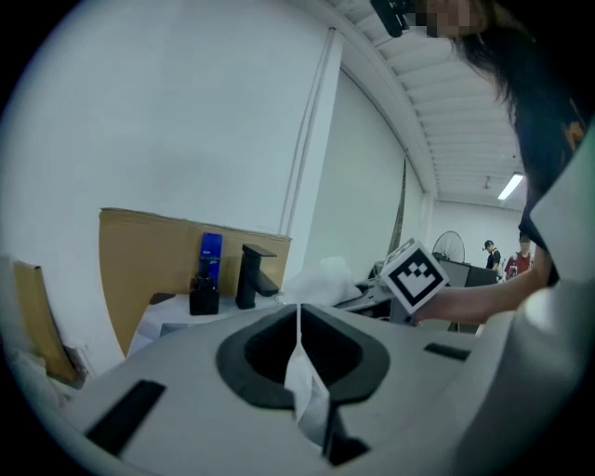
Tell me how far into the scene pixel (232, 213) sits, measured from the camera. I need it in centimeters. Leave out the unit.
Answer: 40.3
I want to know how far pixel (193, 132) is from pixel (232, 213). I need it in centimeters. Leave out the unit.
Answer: 27.5
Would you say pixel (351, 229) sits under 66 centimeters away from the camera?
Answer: nope
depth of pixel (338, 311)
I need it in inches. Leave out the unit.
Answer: 3.5
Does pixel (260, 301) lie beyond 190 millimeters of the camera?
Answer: yep
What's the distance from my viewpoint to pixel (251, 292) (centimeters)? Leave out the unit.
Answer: 34.5
